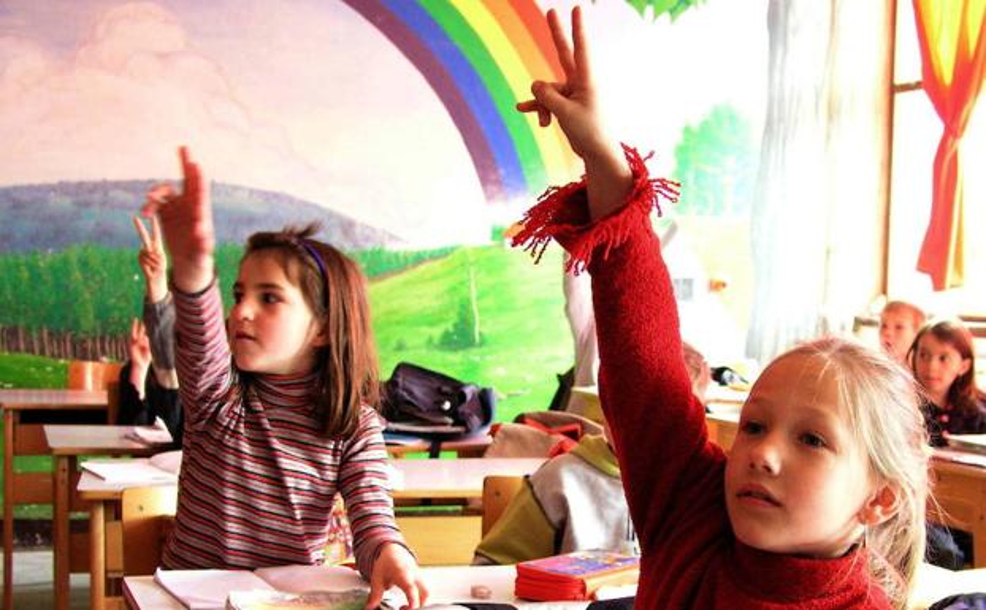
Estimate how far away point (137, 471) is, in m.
3.317
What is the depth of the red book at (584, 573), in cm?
194.6
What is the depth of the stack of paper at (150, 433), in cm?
408.6
